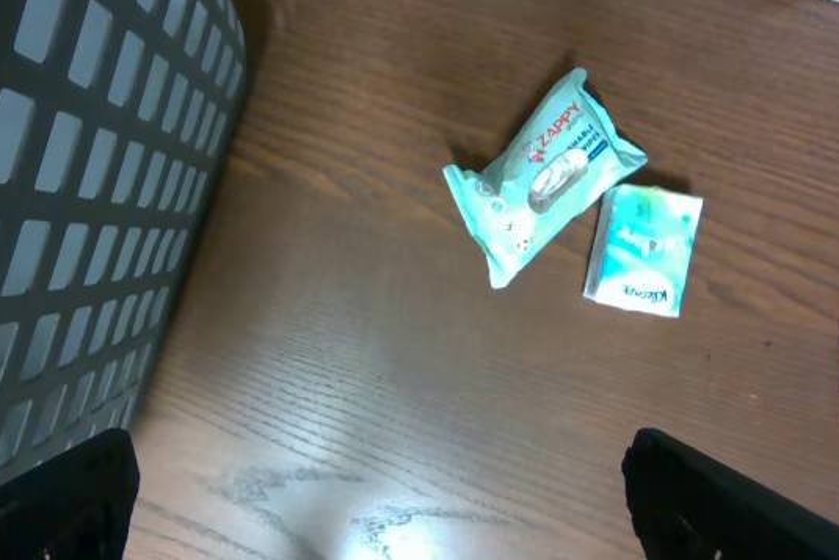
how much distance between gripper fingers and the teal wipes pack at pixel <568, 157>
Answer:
25.3cm
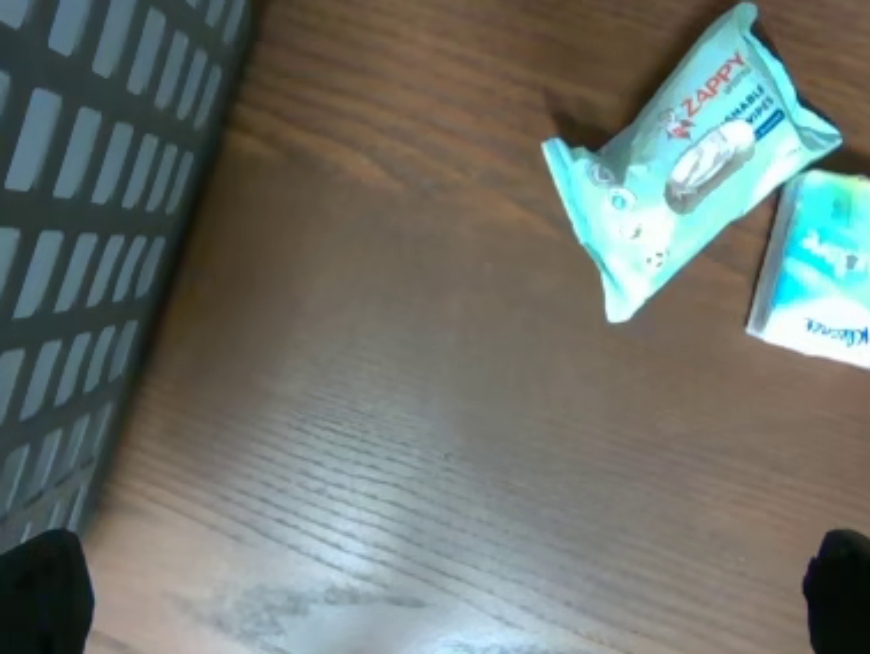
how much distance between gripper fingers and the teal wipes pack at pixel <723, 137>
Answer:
25.2cm
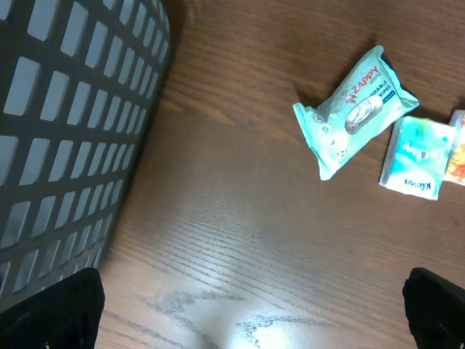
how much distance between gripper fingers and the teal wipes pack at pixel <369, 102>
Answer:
25.2cm
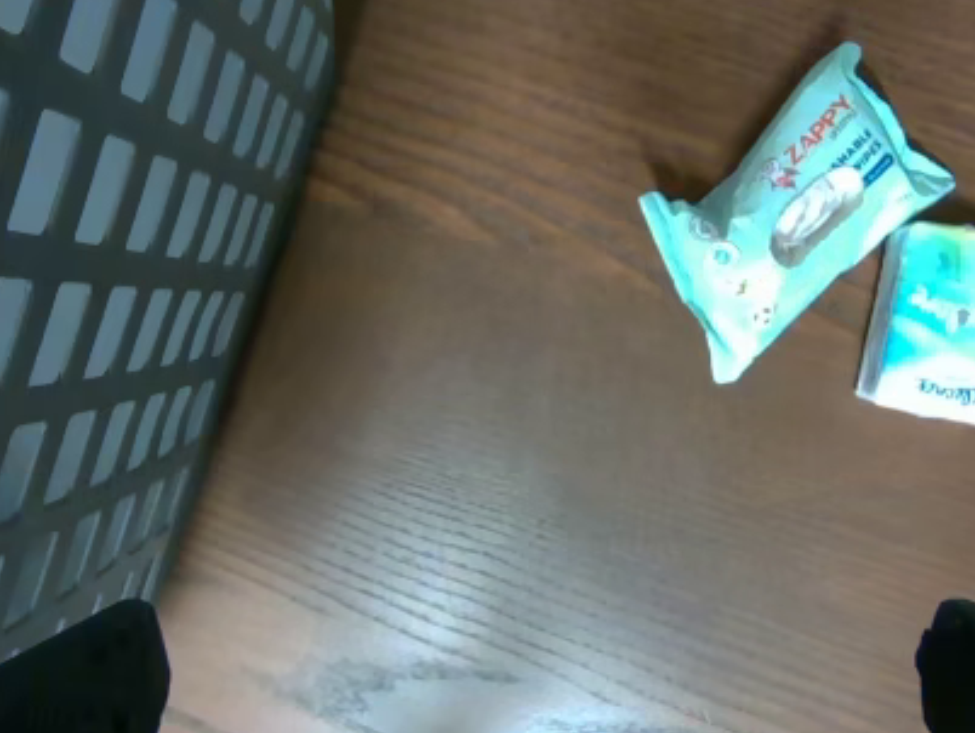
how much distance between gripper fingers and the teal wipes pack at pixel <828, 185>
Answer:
25.2cm
